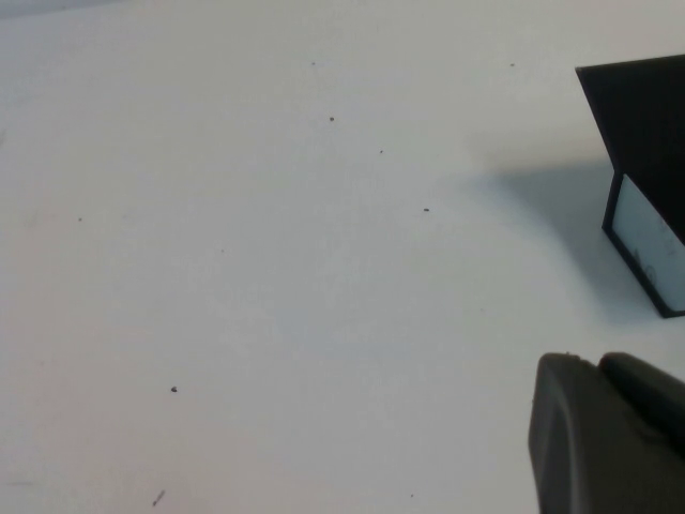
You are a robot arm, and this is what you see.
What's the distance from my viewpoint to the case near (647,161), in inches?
12.4
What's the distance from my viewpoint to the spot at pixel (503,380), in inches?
12.1
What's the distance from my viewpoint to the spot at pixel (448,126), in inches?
19.0
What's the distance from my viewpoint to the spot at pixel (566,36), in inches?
22.1
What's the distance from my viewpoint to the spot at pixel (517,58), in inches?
21.5
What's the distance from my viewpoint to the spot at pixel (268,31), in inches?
26.5
